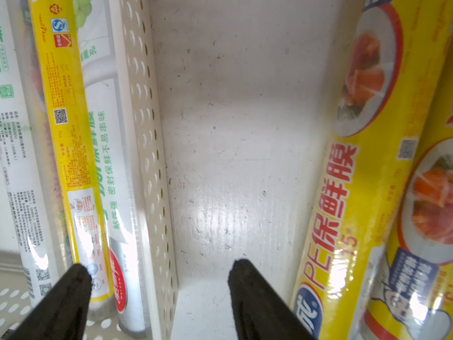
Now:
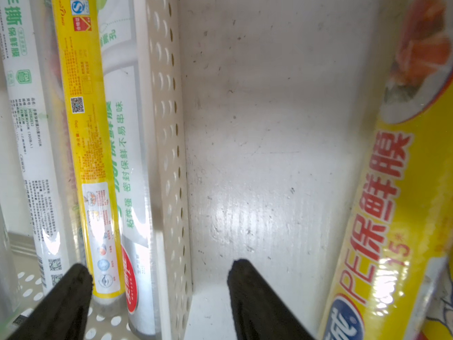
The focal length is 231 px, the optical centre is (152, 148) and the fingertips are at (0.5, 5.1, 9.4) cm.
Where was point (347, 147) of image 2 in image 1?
[309, 156]
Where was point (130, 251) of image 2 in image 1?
[117, 252]
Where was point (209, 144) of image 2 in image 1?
[191, 151]
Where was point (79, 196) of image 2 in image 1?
[65, 204]
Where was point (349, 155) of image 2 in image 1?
[310, 162]
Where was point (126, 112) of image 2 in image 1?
[108, 121]
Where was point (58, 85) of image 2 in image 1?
[40, 98]
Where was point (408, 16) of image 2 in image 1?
[354, 49]
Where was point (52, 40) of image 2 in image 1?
[33, 56]
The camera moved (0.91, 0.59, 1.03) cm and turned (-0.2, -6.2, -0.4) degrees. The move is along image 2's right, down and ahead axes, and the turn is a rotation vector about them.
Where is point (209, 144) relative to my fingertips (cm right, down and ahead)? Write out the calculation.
Same point in image 1: (191, 151)
Lens distortion: small
With the camera's turn undone = (191, 151) rotated by (0.2, 6.2, 0.4) degrees = (217, 151)
Parallax in x = 217 - 209 = 8 px, too small to triangulate
Depth by eye ≈ 17.8 cm
Right of the camera = (x - centre x) * depth / focal length = (209 - 152) * 17.8 / 231 = 4.4 cm
Down from the camera = (y - centre y) * depth / focal length = (144 - 148) * 17.8 / 231 = -0.3 cm
From the fingertips = (right, down, depth) - fingertips = (4.4, -0.3, 17.8) - (0.5, 5.1, 9.4) = (3.9, -5.4, 8.4) cm
Between the fingers? no
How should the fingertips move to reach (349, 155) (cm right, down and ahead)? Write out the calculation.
Same point in image 1: (310, 162)
Lens distortion: small
With the camera's turn undone = (310, 162) rotated by (0.2, 6.2, 0.4) degrees = (350, 164)
Parallax in y = 164 - 155 = 9 px, too small to triangulate
Depth by eye ≈ 14.8 cm
Right of the camera = (x - centre x) * depth / focal length = (349 - 152) * 14.8 / 231 = 12.6 cm
Down from the camera = (y - centre y) * depth / focal length = (155 - 148) * 14.8 / 231 = 0.4 cm
From the fingertips = (right, down, depth) - fingertips = (12.6, 0.4, 14.8) - (0.5, 5.1, 9.4) = (12.1, -4.7, 5.4) cm
Between the fingers? no
